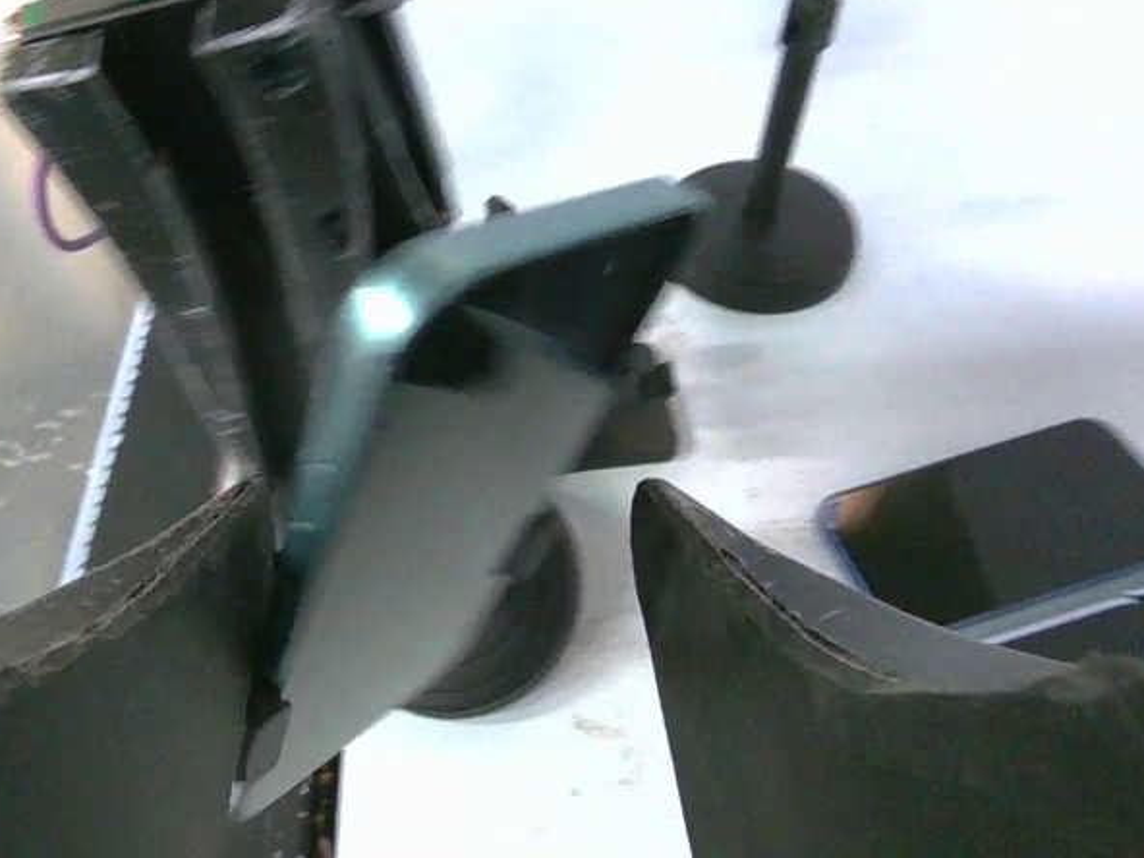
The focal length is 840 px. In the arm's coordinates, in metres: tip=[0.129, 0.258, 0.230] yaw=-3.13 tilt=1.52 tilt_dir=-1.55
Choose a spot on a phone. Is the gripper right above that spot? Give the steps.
Phone: at (1036, 514)
Going straight down, the gripper lands at: (512, 778)
Gap right in the picture ≈ 0.235 m
Gap up in the picture ≈ 0.100 m
Picture right, in the arm's axes = (cos(yaw), sin(yaw)) = (cos(-3.13), sin(-3.13)) = (-1.000, -0.012)
Picture up, in the arm's axes = (-sin(yaw), cos(yaw)) = (0.012, -1.000)
Move = gap right · picture right + gap up · picture up = 0.235 · (-1.000, -0.012) + 0.100 · (0.012, -1.000) = (-0.234, -0.103) m
New position = tip + move = (0.129, 0.258) + (-0.234, -0.103) = (-0.105, 0.155) m
Distance to move = √((-0.234)² + (-0.103)²) = 0.256 m
Lined up (within 0.02 m)? 0.256 ≥ 0.02, so no
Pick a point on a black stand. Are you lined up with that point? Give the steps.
Black stand: at (775, 250)
Going straight down, the gripper lands at: (512, 778)
Gap right in the picture ≈ 0.157 m
Gap up in the picture ≈ 0.264 m
Picture right, in the arm's axes = (cos(yaw), sin(yaw)) = (cos(-3.13), sin(-3.13)) = (-1.000, -0.012)
Picture up, in the arm's axes = (-sin(yaw), cos(yaw)) = (0.012, -1.000)
Move = gap right · picture right + gap up · picture up = 0.157 · (-1.000, -0.012) + 0.264 · (0.012, -1.000) = (-0.154, -0.266) m
New position = tip + move = (0.129, 0.258) + (-0.154, -0.266) = (-0.025, -0.008) m
Distance to move = √((-0.154)² + (-0.266)²) = 0.307 m
Lined up (within 0.02 m)? 0.307 ≥ 0.02, so no
